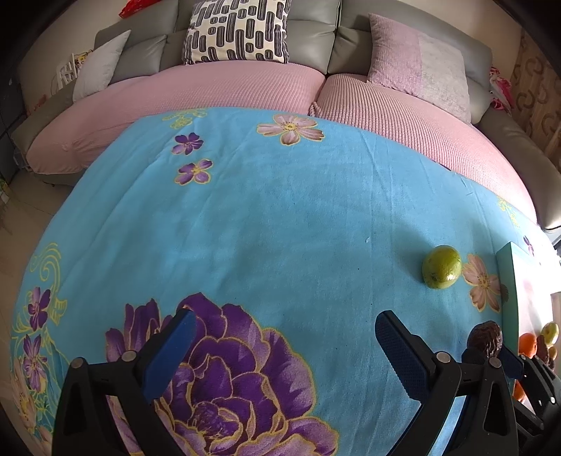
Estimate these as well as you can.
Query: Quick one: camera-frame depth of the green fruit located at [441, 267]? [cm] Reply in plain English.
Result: Measured from the camera, the green fruit located at [441, 267] is 14.3cm away.
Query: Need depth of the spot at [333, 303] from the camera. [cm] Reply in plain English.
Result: The z-distance from the camera to the spot at [333, 303] is 14.9cm.
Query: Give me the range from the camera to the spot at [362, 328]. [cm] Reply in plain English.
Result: The distance from the camera to the spot at [362, 328] is 14.0cm.
